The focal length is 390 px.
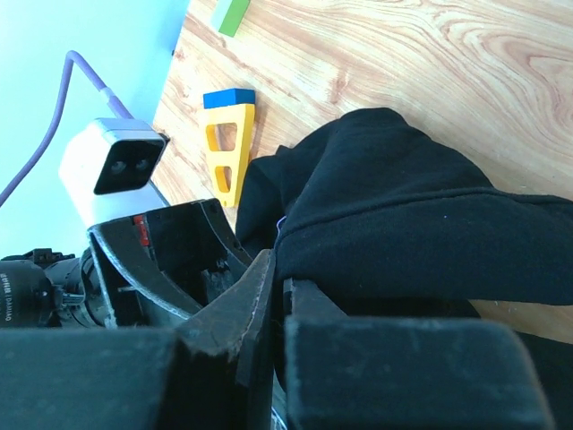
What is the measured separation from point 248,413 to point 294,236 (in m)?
0.078

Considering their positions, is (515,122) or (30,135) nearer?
(515,122)

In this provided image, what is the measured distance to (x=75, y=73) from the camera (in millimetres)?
584

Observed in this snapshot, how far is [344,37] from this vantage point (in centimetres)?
38.4

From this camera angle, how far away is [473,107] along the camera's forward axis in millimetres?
303

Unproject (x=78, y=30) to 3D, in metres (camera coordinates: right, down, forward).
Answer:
(-0.297, -0.264, 0.550)

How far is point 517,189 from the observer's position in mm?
282

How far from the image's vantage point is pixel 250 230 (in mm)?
415

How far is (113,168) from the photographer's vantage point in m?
0.232

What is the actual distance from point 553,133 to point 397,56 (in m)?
0.147

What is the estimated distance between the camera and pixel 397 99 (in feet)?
1.142

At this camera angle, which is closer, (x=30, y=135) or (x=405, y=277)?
(x=405, y=277)

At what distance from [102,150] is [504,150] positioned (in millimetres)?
281

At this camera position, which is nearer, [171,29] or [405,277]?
[405,277]

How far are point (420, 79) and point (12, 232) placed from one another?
699 mm

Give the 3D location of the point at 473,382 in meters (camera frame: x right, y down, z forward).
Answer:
(0.015, 0.014, 0.031)

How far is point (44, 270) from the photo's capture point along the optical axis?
270mm
